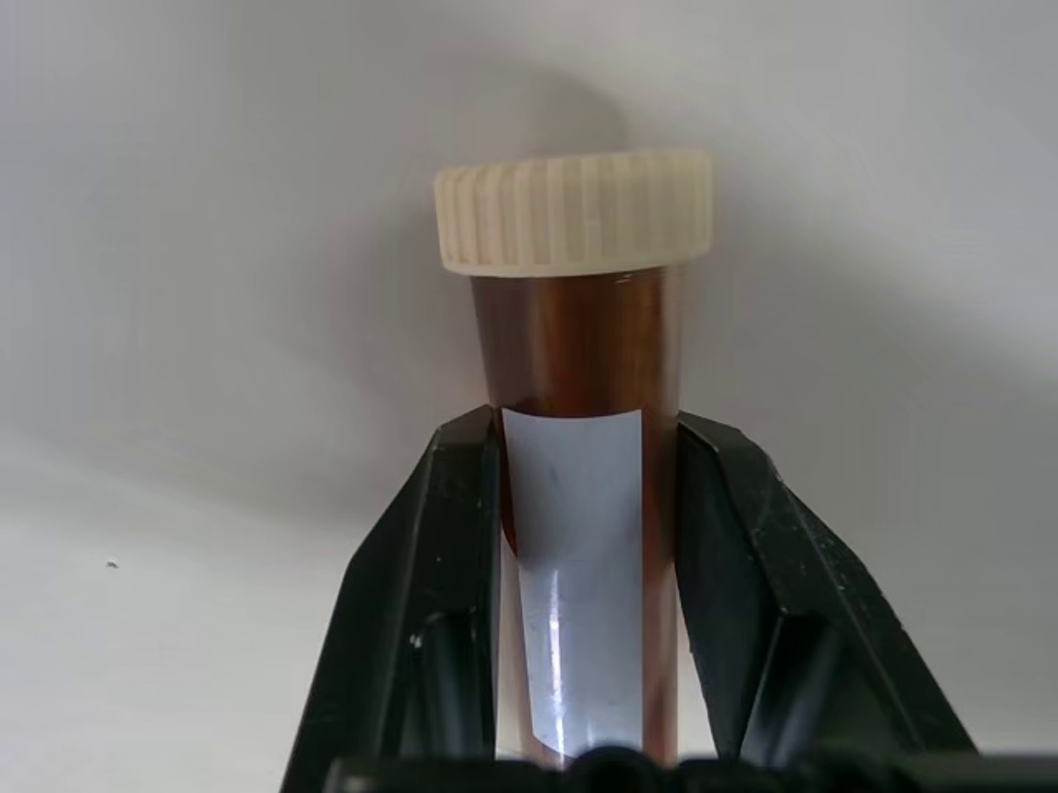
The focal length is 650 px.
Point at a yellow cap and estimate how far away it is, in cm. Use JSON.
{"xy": [600, 213], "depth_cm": 7.2}
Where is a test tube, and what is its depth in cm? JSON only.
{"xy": [571, 246], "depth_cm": 7.3}
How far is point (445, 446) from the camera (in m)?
0.084
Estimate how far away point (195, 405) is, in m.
0.103
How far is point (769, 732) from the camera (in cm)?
6.9
